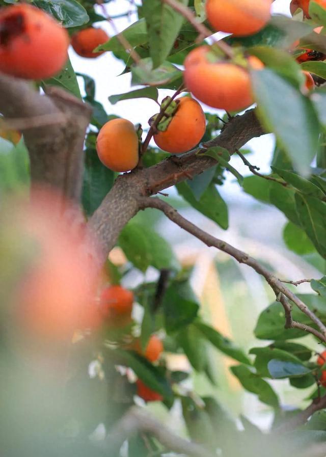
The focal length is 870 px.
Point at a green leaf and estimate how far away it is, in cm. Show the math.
Pixel: (291, 118)
Endpoints: (261, 70), (308, 172)
Span in pixels = sqrt((308 - 261)^2 + (172 - 70)^2) = 112 px
Real span: about 10.0 cm
Distance = focal length * real span / span in pixels = 870 * 10.0 / 112 = 77.7 cm
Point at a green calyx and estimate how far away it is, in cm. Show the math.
Pixel: (164, 114)
Endpoints: (156, 129), (173, 100)
Span in pixels = sqrt((173 - 156)^2 + (129 - 100)^2) = 34 px
Real span: about 3.9 cm
Distance = focal length * real span / span in pixels = 870 * 3.9 / 34 = 99.8 cm
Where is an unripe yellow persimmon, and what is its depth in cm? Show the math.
Pixel: (219, 80)
Endpoints: (185, 64), (252, 95)
Span in pixels = sqrt((252 - 185)^2 + (95 - 64)^2) = 74 px
Real span: about 6.9 cm
Distance = focal length * real span / span in pixels = 870 * 6.9 / 74 = 81.1 cm
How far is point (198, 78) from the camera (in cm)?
81.3
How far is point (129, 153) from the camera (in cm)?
104.8
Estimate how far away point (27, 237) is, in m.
0.852
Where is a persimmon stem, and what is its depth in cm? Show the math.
Pixel: (158, 120)
Endpoints: (140, 157), (182, 83)
Span in pixels = sqrt((182 - 140)^2 + (157 - 83)^2) = 85 px
Real span: about 9.8 cm
Distance = focal length * real span / span in pixels = 870 * 9.8 / 85 = 100.3 cm
